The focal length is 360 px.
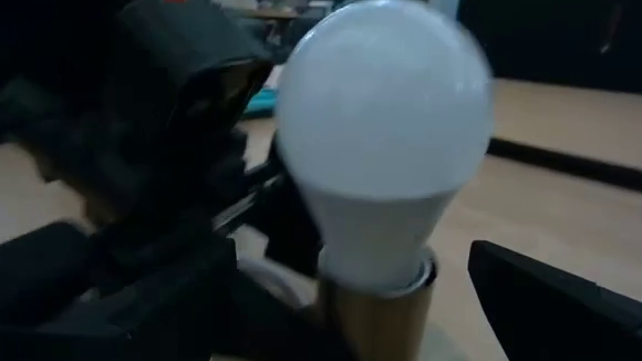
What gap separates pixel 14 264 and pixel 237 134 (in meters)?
0.091

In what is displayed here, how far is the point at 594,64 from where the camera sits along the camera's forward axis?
1.025 meters

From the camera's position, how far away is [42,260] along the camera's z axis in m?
0.100

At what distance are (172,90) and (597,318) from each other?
0.387 feet

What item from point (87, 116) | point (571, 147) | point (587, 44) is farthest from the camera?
point (587, 44)

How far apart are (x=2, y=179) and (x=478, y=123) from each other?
451mm

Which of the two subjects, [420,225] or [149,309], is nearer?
[149,309]

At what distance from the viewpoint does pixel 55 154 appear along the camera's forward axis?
0.157 metres

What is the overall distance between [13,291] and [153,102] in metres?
0.065

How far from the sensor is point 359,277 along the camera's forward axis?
113 millimetres

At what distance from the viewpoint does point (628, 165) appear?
0.402 metres

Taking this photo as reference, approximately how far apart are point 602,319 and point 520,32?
1.332 meters

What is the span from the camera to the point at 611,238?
11.72 inches

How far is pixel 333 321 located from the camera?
0.125 metres

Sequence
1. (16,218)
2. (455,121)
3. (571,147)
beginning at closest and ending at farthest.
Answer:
(455,121) → (16,218) → (571,147)

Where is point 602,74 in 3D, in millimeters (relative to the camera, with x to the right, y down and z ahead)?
(798, -299, 1016)

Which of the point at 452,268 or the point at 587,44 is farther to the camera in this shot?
the point at 587,44

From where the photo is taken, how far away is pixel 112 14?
151 mm

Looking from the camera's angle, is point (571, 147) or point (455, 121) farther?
point (571, 147)

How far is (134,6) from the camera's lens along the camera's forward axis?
4.41 inches

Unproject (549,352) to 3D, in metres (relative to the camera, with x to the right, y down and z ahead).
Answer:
(0.048, 0.036, 0.074)

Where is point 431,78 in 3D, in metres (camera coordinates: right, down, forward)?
(0.026, -0.024, 0.084)
